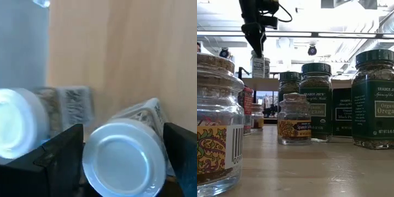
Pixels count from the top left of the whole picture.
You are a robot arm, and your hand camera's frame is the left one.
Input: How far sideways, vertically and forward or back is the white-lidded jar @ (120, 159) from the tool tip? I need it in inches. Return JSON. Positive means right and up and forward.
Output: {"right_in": -0.2, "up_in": 0.0, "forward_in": -1.0}
